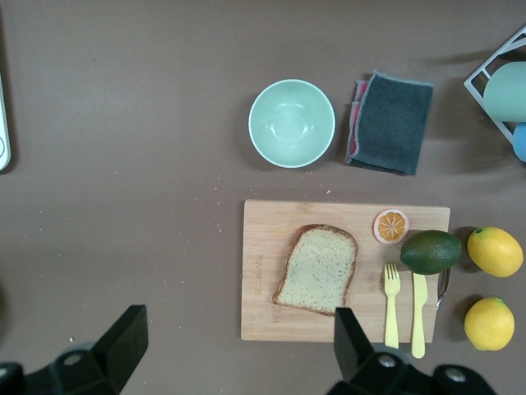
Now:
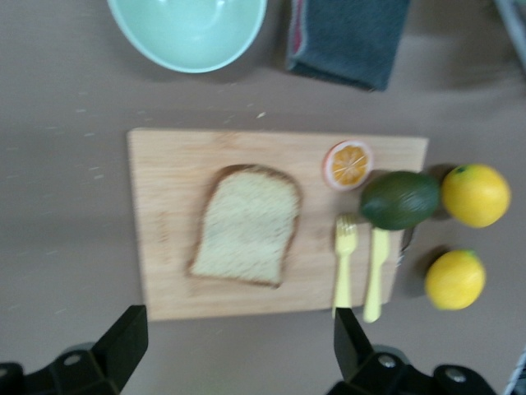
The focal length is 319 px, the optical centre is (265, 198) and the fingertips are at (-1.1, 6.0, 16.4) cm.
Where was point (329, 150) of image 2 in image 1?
[377, 215]
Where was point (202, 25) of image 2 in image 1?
[295, 139]
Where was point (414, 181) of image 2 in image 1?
[440, 236]
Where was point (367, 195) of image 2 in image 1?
[405, 247]
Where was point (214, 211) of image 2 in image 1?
[296, 255]
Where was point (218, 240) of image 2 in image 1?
[297, 277]
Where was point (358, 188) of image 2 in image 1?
[399, 242]
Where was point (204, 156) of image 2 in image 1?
[290, 218]
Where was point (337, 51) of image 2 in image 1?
[379, 152]
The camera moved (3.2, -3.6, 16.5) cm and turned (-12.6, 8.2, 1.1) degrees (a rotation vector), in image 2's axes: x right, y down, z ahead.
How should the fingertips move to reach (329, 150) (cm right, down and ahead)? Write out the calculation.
Match in image 1: (377, 215)
Lens distortion: small
Without the rotation = (377, 215) rotated by (12.6, -8.2, -1.1) degrees = (328, 143)
Shift in y = 143 − 150 = -7 px, too small to triangulate
Depth ≈ 35.1 cm
Right of the camera ≈ 7.2 cm
Down from the camera ≈ -5.4 cm
Offset = (right, down, depth) − fingertips = (7.2, -5.4, 35.1) − (-1.1, 6.0, 16.4) = (8.3, -11.4, 18.7) cm
Between the fingers? no
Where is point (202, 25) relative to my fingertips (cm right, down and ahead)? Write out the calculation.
Match in image 1: (295, 139)
Lens distortion: small
Without the rotation = (295, 139) rotated by (12.6, -8.2, -1.1) degrees = (248, 62)
Shift in x = 248 − 202 = 46 px
Pixels from centre = 248 − 265 = -17 px
Depth = (focal length × move right − pixels from centre × move ahead) ÷ shift = (319 × 3.2 − (-17) × 16.5) ÷ 46 = (1020.8 − (-280.5)) ÷ 46 = 1301.3 ÷ 46 = 28.3 cm
Right of the camera ≈ -5.6 cm
Down from the camera ≈ -15.5 cm
Offset = (right, down, depth) − fingertips = (-5.6, -15.5, 28.3) − (-1.1, 6.0, 16.4) = (-4.5, -21.5, 11.9) cm
Between the fingers? no
